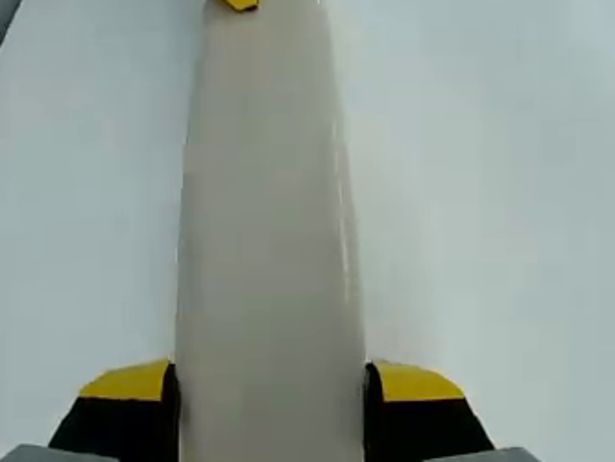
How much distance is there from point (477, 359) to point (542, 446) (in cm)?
5.2

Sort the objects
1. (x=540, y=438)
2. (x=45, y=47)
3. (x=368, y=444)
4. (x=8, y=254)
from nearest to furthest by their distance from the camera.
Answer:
1. (x=368, y=444)
2. (x=540, y=438)
3. (x=8, y=254)
4. (x=45, y=47)

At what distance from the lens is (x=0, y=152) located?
17.5cm

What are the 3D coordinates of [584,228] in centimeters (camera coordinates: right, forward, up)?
(12.4, 14.2, -0.2)

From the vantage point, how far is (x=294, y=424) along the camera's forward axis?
0.332 feet

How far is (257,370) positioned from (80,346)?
8.9cm

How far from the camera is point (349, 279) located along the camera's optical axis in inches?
4.52

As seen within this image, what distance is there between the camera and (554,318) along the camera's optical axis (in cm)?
13.3

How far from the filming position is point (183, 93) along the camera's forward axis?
0.173 m

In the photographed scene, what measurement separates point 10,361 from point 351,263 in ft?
0.541

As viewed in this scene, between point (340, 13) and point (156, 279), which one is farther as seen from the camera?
point (340, 13)

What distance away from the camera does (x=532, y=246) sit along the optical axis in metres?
0.142

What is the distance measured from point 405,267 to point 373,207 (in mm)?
26

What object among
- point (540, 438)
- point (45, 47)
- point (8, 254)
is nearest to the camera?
point (540, 438)

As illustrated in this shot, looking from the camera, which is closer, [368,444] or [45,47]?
[368,444]

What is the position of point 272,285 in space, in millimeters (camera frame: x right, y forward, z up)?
(-10, 114, -16)

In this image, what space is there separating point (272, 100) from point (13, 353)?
166mm

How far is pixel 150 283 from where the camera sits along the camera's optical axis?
148 mm

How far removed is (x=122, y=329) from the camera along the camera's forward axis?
5.63 inches

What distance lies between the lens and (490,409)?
0.126 metres

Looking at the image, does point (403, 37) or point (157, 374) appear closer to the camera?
point (157, 374)

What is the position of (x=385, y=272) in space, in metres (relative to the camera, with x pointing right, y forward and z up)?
(0.029, 0.144, -0.016)

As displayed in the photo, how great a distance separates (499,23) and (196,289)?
20.3 centimetres
